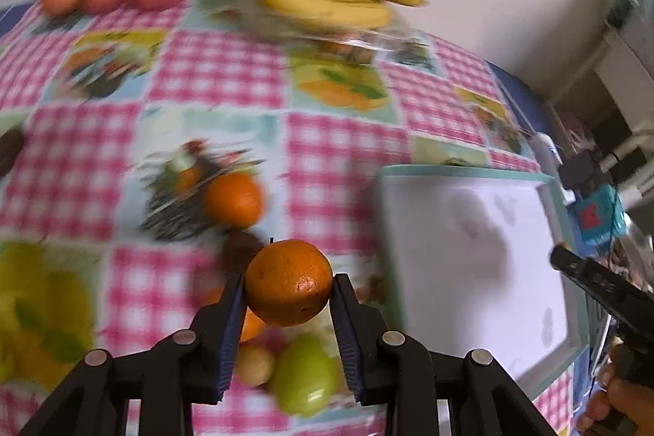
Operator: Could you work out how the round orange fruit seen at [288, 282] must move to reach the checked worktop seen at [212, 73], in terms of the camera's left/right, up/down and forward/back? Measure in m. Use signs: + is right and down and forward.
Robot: -0.071, -0.149, +0.163
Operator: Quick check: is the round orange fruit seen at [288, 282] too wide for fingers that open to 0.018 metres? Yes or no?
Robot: Yes.
